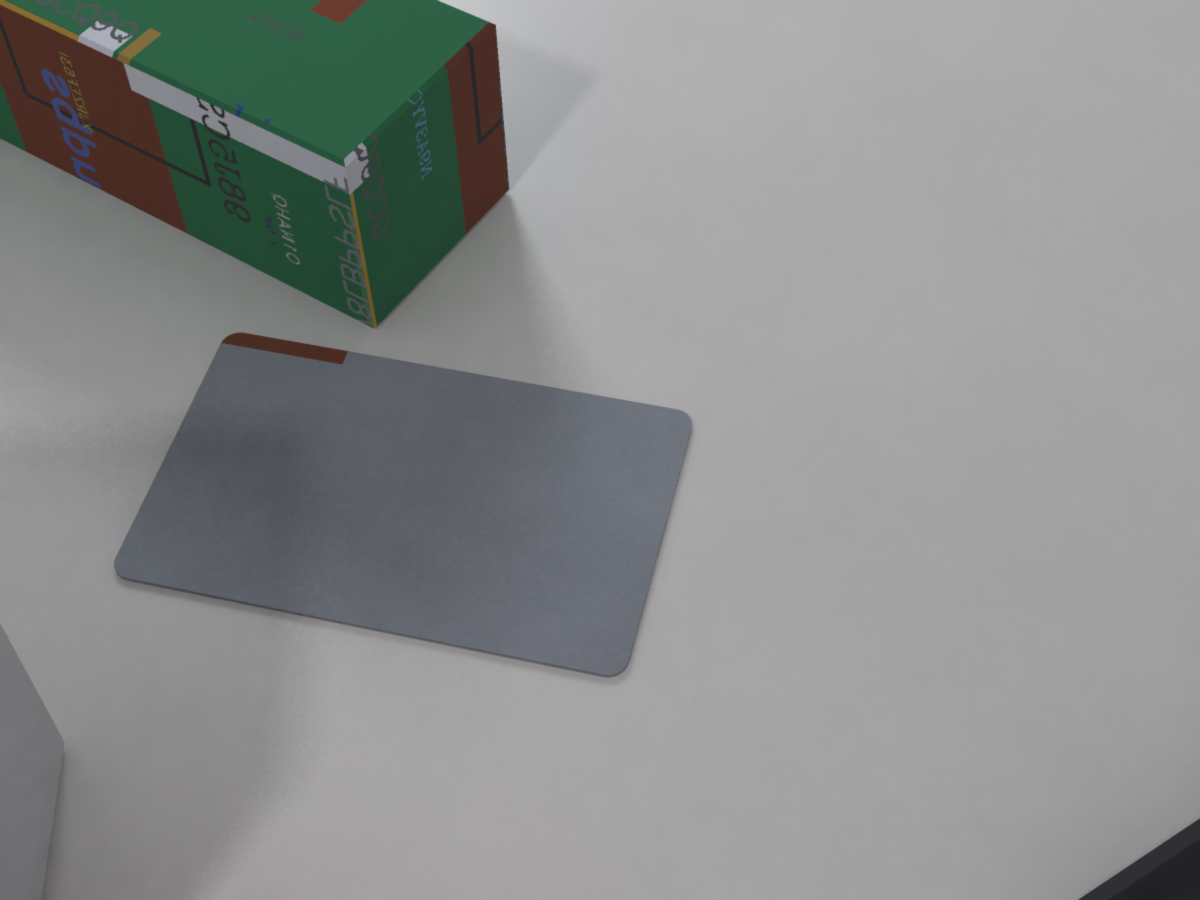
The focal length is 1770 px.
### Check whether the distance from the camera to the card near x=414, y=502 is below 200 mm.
No

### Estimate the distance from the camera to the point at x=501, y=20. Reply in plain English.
About 372 mm from the camera.

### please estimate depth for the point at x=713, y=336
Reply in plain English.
Its depth is about 317 mm.

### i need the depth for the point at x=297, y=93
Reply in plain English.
About 297 mm from the camera.

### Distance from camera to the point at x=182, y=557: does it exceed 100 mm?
Yes

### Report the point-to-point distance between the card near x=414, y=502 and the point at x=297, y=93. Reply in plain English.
I'd say 71 mm.

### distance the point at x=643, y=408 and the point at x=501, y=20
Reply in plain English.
They're about 109 mm apart.

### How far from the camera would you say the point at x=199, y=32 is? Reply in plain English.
Around 307 mm.

